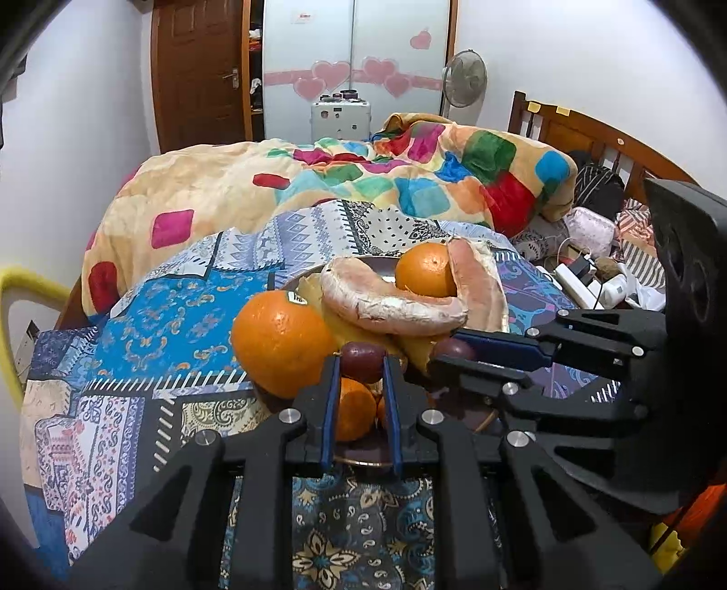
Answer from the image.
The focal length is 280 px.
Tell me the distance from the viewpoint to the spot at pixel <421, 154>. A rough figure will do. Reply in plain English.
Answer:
Seen from the camera, the spot at pixel <421, 154> lies at a depth of 805 millimeters.
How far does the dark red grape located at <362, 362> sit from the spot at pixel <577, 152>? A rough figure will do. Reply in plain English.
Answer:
From the spot at pixel <577, 152> to the dark red grape located at <362, 362> it is 1431 millimeters.
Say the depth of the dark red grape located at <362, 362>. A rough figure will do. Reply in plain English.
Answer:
From where the picture was taken, the dark red grape located at <362, 362> is about 119 millimeters away.
